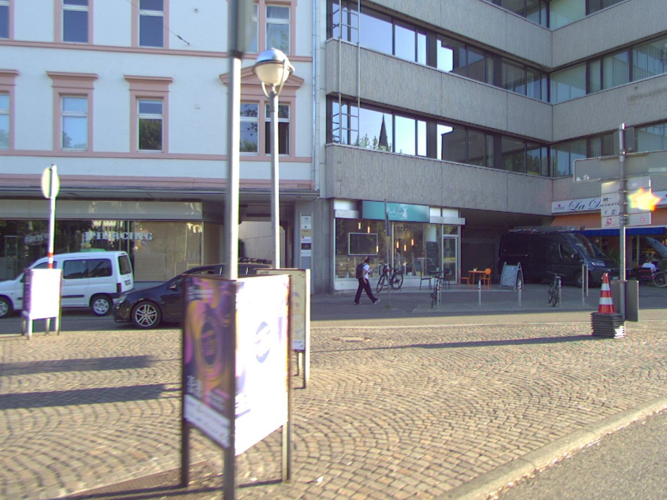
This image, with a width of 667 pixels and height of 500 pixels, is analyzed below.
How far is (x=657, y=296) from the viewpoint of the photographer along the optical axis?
60.3 feet

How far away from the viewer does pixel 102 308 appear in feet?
45.8

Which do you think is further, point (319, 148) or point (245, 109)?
point (319, 148)

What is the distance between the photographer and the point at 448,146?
2968 cm

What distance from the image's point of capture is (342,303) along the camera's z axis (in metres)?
16.7

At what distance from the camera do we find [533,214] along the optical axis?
27.7 m

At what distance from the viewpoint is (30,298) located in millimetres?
9015

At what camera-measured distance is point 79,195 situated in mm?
17882

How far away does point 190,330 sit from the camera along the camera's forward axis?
32.9 ft

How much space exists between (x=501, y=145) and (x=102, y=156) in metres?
18.7

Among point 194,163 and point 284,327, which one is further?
point 194,163

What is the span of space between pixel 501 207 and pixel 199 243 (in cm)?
1472

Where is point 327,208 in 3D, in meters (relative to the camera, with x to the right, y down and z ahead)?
(-0.24, -1.55, 19.41)

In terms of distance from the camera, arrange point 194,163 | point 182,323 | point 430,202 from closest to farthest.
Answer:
point 182,323, point 194,163, point 430,202

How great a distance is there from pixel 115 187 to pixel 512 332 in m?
13.4

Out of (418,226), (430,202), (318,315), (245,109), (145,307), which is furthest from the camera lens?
(418,226)

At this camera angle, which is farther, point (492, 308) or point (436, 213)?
point (436, 213)

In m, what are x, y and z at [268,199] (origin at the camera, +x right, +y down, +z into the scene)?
(-2.54, -1.88, 19.22)

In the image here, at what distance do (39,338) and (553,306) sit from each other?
561 inches

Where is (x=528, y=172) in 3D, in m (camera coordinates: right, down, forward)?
(10.05, -3.86, 25.99)

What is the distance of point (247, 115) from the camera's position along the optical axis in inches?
108

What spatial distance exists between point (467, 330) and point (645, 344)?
2933 mm

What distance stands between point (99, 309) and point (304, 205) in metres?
8.28
